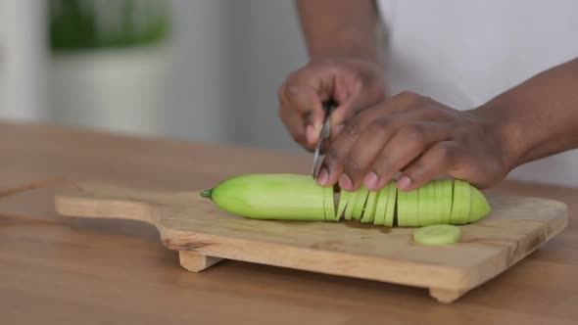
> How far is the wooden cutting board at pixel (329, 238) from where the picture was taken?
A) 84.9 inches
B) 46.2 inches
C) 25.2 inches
B
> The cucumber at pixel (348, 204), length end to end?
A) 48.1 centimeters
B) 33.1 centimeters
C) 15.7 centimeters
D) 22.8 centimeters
D
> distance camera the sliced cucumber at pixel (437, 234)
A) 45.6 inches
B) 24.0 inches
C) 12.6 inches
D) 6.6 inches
A
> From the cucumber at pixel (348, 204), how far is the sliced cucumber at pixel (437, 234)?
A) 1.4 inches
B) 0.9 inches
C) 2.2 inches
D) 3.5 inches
D
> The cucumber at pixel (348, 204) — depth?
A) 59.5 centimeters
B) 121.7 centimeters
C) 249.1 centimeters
B
